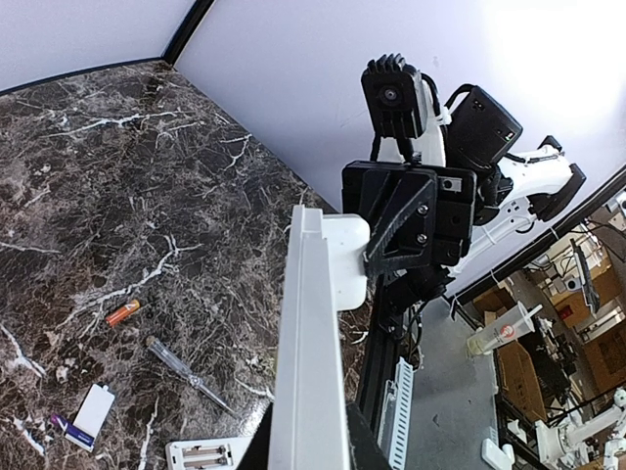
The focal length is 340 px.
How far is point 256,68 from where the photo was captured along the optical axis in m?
0.719

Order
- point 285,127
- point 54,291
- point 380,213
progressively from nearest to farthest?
point 380,213 → point 54,291 → point 285,127

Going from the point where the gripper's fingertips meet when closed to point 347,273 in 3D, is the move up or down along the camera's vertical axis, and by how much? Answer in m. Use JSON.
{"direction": "up", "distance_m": 0.034}

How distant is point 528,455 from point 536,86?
37.40 inches

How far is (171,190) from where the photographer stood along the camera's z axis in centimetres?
46.7

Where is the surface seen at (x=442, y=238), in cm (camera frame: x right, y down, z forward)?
(9.9, 0.1, 22.8)

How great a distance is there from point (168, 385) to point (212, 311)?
114 millimetres

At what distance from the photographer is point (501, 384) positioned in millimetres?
814

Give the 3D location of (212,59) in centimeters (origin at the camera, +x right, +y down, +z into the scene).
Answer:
(-22.9, -43.9, 73.4)

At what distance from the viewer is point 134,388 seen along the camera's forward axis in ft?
0.902

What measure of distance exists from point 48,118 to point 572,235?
111.1cm

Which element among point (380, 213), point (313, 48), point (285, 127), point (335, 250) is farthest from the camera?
point (285, 127)

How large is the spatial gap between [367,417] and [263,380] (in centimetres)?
18.0

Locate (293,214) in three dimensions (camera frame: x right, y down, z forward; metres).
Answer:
(-0.005, -0.009, 0.140)

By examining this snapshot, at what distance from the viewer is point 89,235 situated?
0.334m

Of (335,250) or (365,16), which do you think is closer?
(335,250)

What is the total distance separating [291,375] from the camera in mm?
70

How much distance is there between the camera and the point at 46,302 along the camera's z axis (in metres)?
0.259

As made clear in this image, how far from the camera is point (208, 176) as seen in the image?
54.2 cm

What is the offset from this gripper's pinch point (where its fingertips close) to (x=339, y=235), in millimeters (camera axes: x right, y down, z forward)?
(16, -54, 86)

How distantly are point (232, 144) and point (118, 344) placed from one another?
1.518ft

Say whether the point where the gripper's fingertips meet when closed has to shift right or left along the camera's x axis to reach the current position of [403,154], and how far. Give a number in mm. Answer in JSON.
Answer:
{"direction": "right", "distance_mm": 70}

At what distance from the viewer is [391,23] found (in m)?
0.595

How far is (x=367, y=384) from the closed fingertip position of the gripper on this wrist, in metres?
0.443

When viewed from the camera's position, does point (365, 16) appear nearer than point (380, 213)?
No

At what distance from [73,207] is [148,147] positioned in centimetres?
18.1

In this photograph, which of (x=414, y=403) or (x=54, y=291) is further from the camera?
(x=414, y=403)
